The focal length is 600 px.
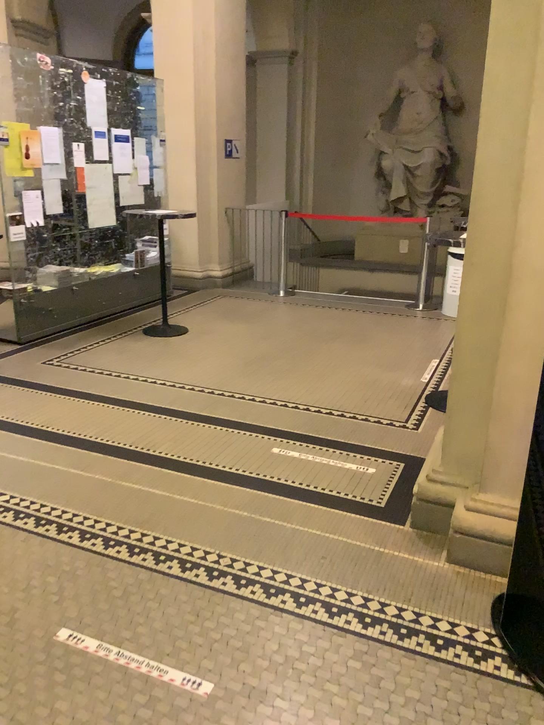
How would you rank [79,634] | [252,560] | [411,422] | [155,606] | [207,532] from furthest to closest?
[411,422]
[207,532]
[252,560]
[155,606]
[79,634]

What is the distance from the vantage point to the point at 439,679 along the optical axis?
1874mm

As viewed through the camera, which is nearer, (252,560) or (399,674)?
(399,674)

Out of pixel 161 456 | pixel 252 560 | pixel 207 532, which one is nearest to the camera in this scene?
pixel 252 560

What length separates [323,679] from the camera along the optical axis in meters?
1.88

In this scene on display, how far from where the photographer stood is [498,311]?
2.34 m

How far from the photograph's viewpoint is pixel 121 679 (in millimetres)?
1855

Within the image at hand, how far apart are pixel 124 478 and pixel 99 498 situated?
0.69 feet

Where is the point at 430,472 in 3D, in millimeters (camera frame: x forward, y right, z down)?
(2686, 711, 527)

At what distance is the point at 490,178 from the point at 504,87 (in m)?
0.31

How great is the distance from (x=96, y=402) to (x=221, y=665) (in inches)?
95.3

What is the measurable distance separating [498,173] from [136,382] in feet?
9.62

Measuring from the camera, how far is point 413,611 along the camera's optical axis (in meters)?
2.14

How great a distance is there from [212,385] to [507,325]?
2.44m

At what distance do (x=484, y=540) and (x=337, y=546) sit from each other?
1.92 feet

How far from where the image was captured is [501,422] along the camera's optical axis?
2.31m

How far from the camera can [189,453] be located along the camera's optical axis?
3.32 m

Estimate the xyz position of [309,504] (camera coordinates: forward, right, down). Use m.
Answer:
(2.84, 0.18, 0.70)

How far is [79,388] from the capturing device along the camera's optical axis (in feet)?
13.9

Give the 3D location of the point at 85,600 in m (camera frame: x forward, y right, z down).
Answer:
(2.19, -0.67, 0.89)

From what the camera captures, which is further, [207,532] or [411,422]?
[411,422]

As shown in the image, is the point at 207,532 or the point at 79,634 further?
the point at 207,532

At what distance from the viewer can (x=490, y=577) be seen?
2330mm
